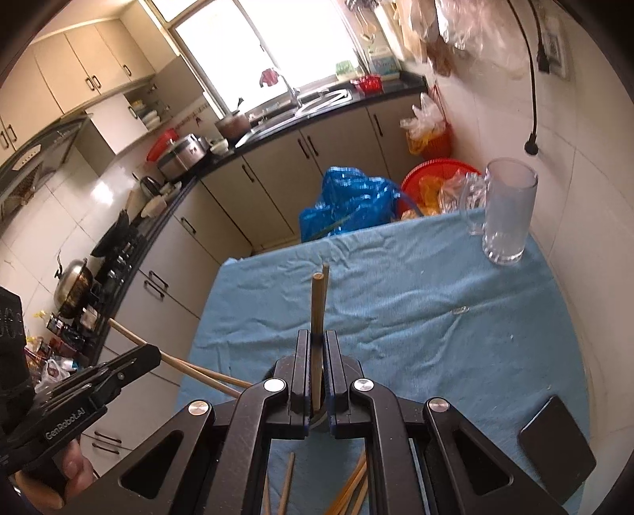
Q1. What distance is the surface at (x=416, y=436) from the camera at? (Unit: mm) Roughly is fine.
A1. 64

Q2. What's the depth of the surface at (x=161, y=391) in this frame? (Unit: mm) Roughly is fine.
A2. 867

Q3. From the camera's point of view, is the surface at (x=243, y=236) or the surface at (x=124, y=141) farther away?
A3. surface at (x=243, y=236)

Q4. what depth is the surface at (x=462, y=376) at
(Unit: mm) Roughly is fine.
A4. 249

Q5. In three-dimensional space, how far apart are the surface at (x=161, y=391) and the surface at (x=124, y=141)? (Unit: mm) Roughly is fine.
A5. 1481

